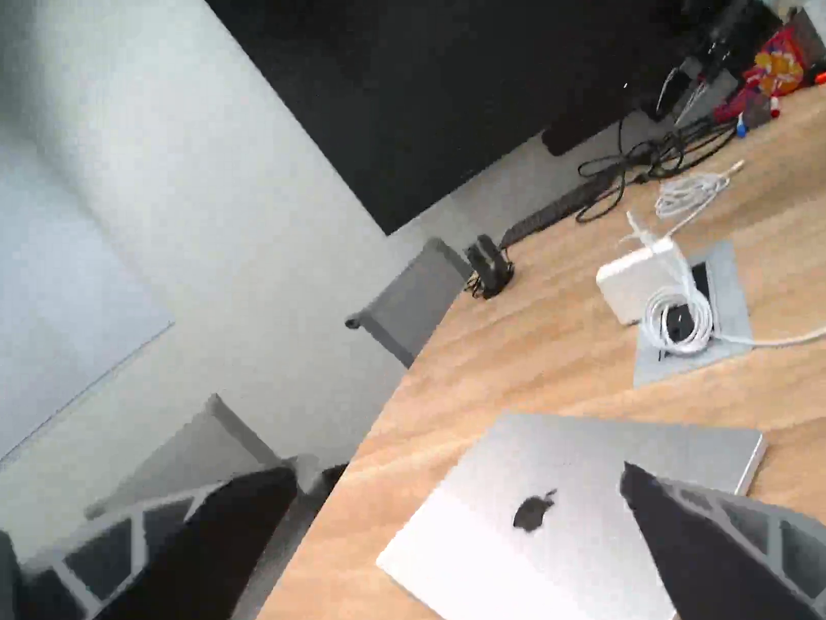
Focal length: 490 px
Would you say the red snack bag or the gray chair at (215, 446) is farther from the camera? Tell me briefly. the gray chair
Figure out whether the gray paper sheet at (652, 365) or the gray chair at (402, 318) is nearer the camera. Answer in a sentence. The gray paper sheet is closest.
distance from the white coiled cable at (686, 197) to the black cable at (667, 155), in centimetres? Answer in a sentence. The distance is about 33.0cm.
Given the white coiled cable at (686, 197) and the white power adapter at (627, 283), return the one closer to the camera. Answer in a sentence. It's the white power adapter.
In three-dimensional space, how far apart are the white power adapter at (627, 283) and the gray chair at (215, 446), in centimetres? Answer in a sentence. I'd say 111.5cm.
